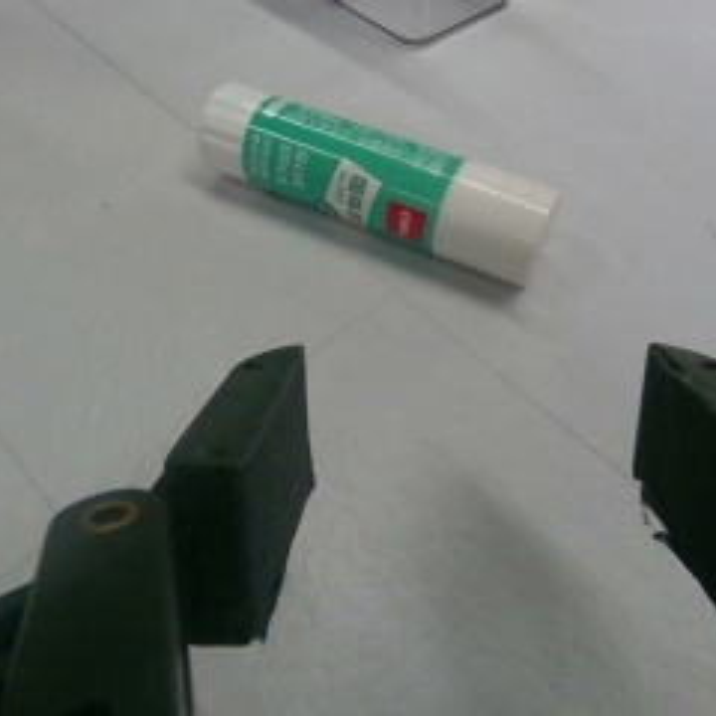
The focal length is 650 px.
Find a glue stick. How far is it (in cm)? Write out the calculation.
Location: (463, 210)
Opposite edges: (203, 119), (541, 238)
Size in the image = √((541 - 203)² + (238 - 119)²) = 358 px
True size ≈ 9.5 cm
Distance = focal length · true size / size in the image = 650 · 9.5 / 358 = 17.2 cm
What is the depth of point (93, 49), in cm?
22.4
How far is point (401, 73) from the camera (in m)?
0.227
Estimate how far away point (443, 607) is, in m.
0.126
